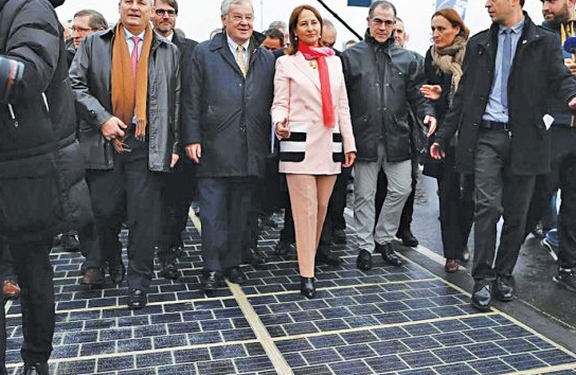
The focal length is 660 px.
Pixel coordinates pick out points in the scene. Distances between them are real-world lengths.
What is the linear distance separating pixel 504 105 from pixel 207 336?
9.37 ft

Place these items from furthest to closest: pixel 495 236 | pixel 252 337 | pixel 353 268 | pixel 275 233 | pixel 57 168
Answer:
pixel 275 233, pixel 353 268, pixel 495 236, pixel 252 337, pixel 57 168

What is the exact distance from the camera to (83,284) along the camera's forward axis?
18.1ft

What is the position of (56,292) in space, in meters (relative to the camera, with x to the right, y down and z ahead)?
(-1.85, 0.85, 5.37)

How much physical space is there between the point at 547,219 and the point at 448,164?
5.52ft

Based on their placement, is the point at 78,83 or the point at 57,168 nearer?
the point at 57,168

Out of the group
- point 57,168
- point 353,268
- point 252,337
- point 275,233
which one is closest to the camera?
point 57,168

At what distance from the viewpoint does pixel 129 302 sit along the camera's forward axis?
500cm

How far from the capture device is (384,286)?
18.2ft

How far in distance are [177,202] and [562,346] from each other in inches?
143

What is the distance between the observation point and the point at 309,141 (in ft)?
17.9

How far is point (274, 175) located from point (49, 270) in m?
3.64

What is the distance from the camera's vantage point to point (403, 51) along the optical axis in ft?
20.8

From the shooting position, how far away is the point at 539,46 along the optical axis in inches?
200

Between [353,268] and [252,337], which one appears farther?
[353,268]

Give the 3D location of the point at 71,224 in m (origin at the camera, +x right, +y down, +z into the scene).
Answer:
(-1.06, 0.18, 3.28)

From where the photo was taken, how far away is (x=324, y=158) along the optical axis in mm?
5483

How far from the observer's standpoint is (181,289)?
18.1 ft

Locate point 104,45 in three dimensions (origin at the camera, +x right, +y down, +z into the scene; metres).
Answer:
(-1.42, -1.10, 5.23)

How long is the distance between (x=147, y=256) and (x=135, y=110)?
113 cm

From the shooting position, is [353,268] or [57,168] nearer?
[57,168]

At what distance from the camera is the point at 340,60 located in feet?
19.1

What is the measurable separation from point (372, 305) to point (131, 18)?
286cm
